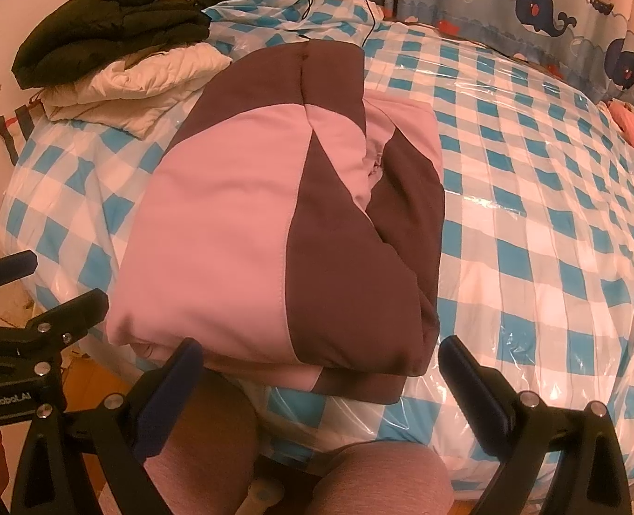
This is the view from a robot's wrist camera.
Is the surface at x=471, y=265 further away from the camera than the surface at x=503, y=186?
nope
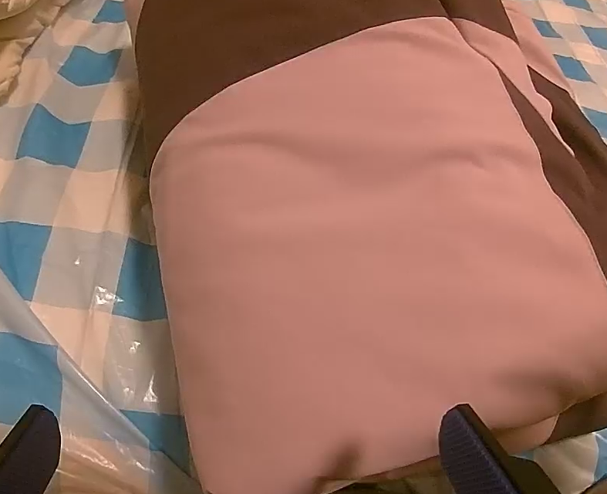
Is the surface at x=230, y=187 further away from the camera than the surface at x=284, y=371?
yep
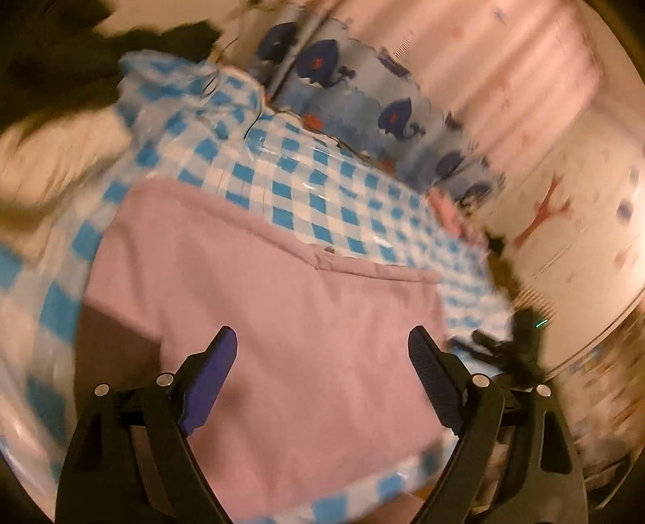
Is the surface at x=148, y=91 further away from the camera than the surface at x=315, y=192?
nope
